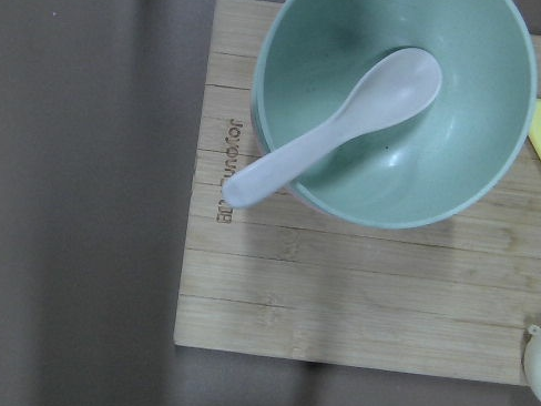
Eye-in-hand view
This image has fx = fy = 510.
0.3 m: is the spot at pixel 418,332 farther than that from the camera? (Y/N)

Y

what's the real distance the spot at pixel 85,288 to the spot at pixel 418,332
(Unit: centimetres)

Close to 22.7 cm.

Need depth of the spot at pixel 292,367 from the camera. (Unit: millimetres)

356 mm from the camera.

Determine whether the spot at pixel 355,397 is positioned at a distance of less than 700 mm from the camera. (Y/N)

Y

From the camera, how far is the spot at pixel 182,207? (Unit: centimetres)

Estimated at 35.2 cm.

